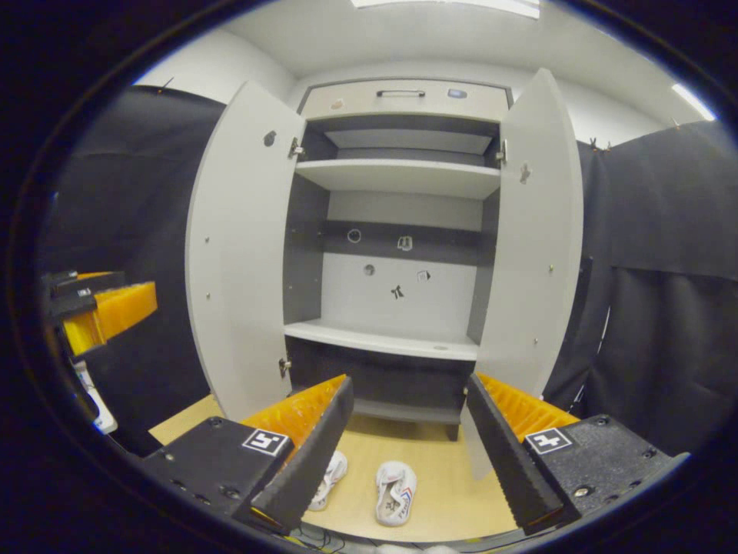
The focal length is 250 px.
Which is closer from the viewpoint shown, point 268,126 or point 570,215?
point 570,215

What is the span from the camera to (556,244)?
8.53 inches

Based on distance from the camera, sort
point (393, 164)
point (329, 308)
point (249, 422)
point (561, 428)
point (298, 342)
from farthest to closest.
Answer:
point (329, 308)
point (298, 342)
point (393, 164)
point (249, 422)
point (561, 428)

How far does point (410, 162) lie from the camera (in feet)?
1.512

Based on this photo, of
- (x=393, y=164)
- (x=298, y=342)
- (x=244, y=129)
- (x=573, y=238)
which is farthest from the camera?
(x=298, y=342)

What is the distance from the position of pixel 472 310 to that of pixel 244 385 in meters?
0.651

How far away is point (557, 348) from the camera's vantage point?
0.199 metres

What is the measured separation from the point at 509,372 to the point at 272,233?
53.8cm

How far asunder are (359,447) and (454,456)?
25.8 cm

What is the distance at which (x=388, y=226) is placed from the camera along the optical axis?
75.2cm

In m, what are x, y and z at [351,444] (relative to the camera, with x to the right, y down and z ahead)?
(-0.069, 0.513, 0.523)

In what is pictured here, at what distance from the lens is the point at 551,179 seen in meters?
0.217

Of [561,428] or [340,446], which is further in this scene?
[340,446]

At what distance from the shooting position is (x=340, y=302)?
0.822 m

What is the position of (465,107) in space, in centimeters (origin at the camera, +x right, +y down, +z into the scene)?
(19.9, -44.6, 40.0)

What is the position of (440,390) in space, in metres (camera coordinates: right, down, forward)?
(0.199, 0.381, 0.629)

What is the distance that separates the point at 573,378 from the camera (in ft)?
2.697

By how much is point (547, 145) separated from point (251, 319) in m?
0.602

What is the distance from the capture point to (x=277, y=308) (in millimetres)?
549

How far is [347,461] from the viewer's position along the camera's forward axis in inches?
17.77

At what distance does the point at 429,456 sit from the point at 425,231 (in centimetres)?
74.2

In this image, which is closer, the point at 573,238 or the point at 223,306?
the point at 573,238

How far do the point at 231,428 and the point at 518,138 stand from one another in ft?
1.736
